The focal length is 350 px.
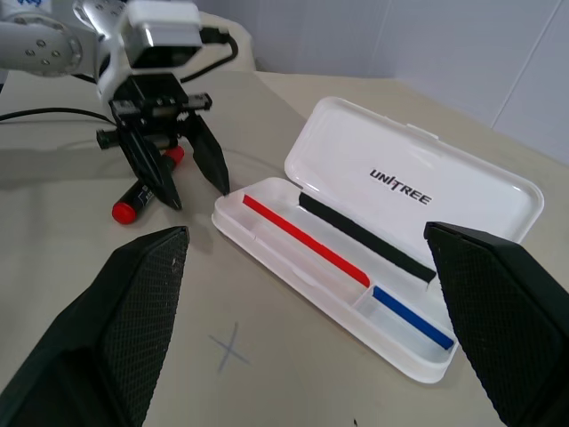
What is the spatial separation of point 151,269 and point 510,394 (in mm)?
76

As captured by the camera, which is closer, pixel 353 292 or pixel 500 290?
pixel 500 290

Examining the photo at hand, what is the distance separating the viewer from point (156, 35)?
0.209 metres

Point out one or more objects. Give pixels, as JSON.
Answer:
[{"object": "red marker", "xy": [146, 189]}]

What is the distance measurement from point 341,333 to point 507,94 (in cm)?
65.4

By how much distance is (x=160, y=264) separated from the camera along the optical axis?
0.081 m

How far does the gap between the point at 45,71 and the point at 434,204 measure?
12.79 inches

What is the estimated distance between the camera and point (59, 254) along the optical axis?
0.245 meters

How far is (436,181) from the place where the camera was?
0.281m

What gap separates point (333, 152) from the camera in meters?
0.325

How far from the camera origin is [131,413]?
0.064 m

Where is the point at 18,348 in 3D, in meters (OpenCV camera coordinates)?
(-0.142, 0.073, 0.188)

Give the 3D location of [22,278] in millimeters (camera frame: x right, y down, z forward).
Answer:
(-167, 43, 225)

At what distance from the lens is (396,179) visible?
297 mm

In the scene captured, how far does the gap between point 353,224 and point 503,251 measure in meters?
0.241

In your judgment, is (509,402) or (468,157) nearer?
(509,402)

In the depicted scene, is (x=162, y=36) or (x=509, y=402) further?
(x=162, y=36)

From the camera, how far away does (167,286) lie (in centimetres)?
8.5
